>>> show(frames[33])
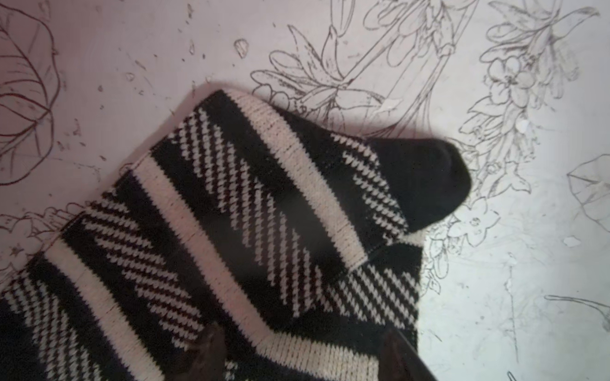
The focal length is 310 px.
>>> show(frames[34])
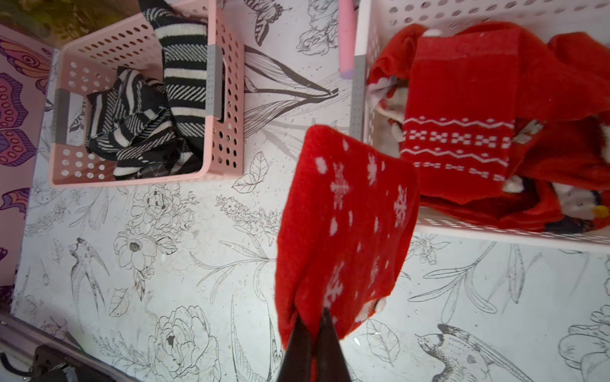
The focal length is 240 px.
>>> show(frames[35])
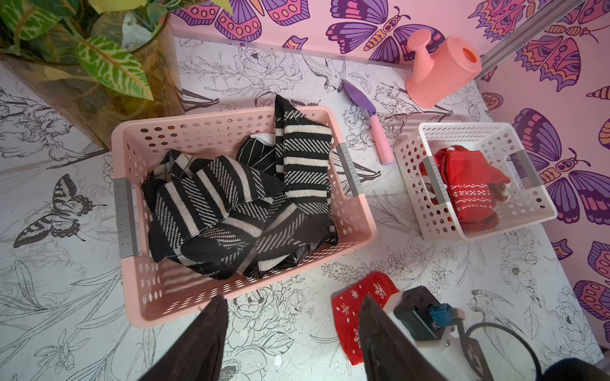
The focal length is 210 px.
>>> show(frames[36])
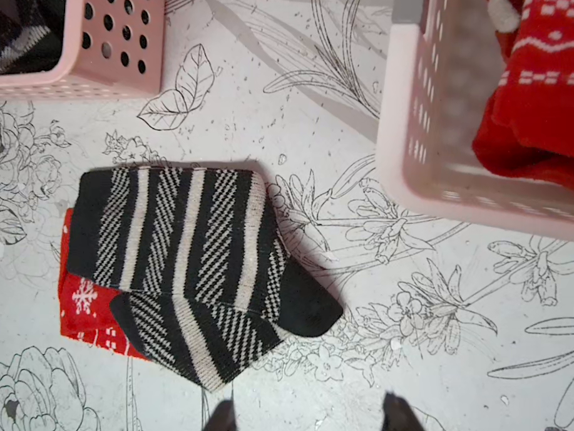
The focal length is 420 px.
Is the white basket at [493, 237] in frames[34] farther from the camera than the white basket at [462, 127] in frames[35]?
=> No.
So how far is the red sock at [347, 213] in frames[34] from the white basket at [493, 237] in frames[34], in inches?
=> Approximately 6.0 inches.
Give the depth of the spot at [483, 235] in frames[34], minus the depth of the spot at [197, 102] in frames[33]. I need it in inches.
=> 2.2 inches.
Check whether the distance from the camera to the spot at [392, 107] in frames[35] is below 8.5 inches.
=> No.
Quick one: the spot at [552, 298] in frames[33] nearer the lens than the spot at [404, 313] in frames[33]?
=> No.
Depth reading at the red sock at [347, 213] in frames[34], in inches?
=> Approximately 3.4 inches.
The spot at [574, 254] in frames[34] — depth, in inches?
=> Approximately 8.6 inches.
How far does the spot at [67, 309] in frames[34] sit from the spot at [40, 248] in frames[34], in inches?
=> Approximately 5.5 inches.
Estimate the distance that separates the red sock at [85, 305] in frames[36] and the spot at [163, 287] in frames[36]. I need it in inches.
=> Approximately 2.8 inches.
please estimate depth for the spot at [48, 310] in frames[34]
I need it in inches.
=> Approximately 18.7 inches.
